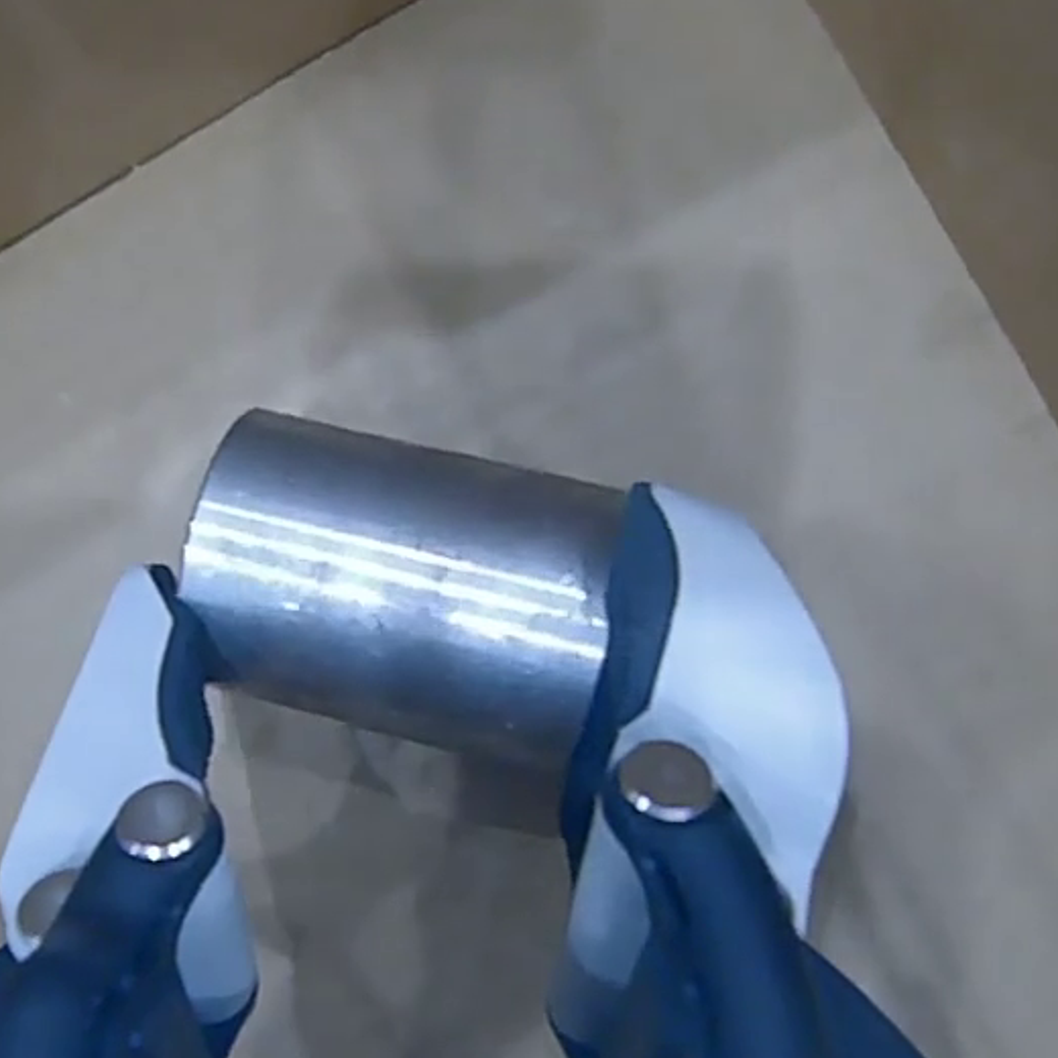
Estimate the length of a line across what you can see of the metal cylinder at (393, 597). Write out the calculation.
Physical size ≈ 3.5 cm
Opposite edges: (365, 726), (427, 448)
Size in the image = √((427 - 365)² + (726 - 448)²) = 285 px
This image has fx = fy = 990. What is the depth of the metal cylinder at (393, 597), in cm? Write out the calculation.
Depth = focal length · physical size / size in the image = 990 · 3.5 / 285 = 12.2 cm
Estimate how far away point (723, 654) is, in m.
0.096
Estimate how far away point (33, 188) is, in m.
0.157
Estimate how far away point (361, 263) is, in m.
0.158
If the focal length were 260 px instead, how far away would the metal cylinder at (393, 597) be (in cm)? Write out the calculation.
Depth = focal length · physical size / size in the image = 260 · 3.5 / 285 = 3.2 cm
